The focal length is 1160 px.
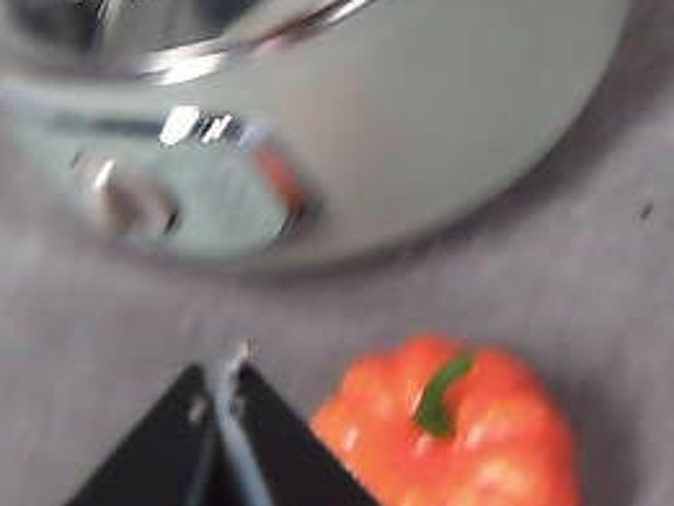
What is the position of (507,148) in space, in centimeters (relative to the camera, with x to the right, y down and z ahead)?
(5.8, -3.6, 40.5)

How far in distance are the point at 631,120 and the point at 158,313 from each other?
19.9cm

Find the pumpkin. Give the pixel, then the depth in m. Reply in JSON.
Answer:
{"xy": [460, 453], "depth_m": 0.344}

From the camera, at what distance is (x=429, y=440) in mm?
348

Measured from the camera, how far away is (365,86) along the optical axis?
0.35 metres

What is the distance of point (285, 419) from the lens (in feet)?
0.38

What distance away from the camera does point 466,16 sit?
35.5cm

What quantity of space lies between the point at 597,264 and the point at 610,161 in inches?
1.74

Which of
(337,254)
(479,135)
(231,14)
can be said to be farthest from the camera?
(231,14)

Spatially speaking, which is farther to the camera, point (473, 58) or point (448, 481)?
point (473, 58)

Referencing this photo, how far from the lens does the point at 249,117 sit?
1.159 ft

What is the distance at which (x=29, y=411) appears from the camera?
0.47 m

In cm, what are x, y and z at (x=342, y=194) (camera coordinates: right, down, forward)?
(0.2, -1.9, 38.8)

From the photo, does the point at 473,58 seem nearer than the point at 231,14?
Yes

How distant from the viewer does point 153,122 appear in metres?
0.36

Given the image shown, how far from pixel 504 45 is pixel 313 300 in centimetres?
13.1

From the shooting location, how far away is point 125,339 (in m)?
0.47

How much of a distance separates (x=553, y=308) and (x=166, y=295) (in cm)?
15.6
